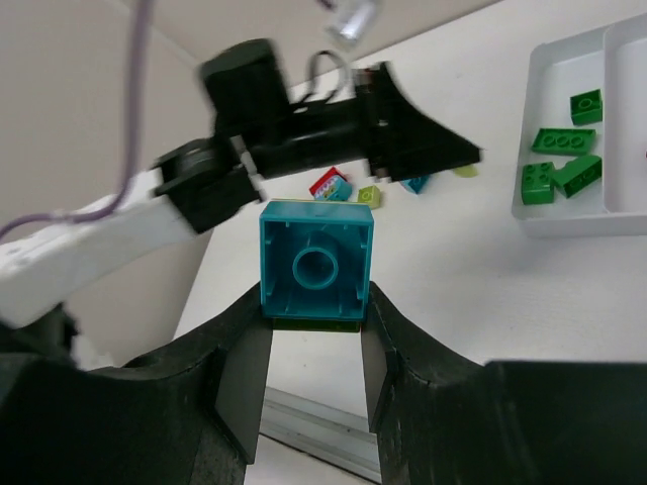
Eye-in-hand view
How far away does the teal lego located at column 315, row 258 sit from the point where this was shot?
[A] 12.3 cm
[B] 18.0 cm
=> A
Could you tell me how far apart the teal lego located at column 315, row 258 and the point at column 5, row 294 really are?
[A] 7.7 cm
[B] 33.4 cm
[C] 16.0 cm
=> B
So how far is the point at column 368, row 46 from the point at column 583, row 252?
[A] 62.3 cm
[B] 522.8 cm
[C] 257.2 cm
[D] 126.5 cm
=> A
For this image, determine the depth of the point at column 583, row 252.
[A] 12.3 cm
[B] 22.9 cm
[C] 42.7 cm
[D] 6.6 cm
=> C
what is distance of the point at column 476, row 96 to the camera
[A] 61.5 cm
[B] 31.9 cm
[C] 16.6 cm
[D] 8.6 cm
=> A
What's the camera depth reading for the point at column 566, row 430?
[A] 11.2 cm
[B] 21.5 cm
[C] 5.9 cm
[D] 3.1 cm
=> D
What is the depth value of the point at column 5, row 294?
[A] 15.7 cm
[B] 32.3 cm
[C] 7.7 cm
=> B
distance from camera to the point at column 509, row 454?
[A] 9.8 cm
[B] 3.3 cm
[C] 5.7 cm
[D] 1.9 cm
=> B
